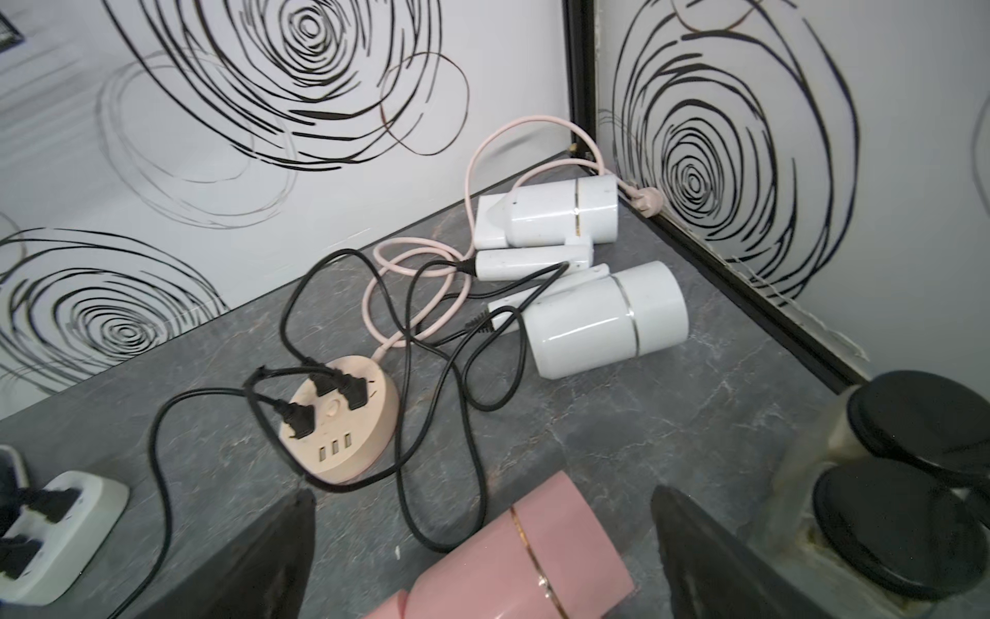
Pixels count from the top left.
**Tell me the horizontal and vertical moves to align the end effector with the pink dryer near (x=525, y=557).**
21 mm to the right, then 106 mm down

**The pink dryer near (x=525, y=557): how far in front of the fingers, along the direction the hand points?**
approximately 47 mm

